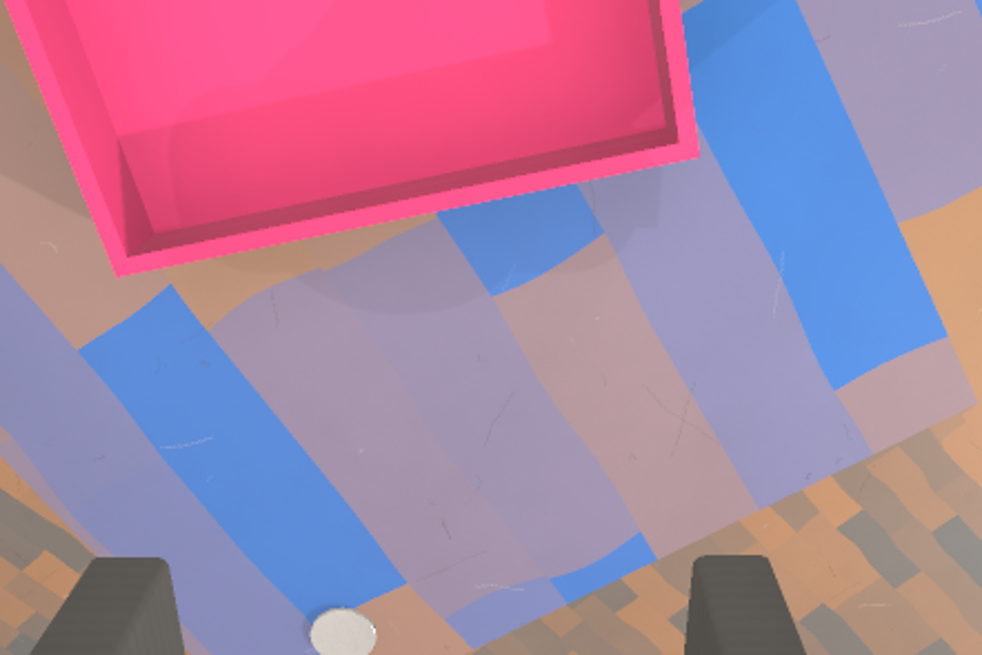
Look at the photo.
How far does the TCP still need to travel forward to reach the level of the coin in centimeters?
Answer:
17.1 cm
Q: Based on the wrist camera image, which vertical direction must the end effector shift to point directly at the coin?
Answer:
down
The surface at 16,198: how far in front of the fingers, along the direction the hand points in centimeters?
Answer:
17.5 cm
